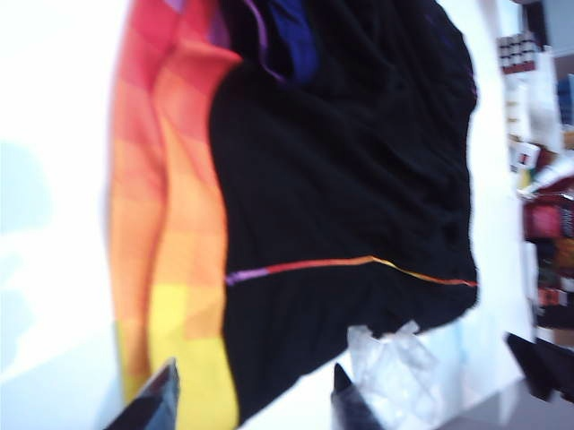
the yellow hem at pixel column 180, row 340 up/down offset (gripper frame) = down by 3.4 cm
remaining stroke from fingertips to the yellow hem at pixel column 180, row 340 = 4.4 cm
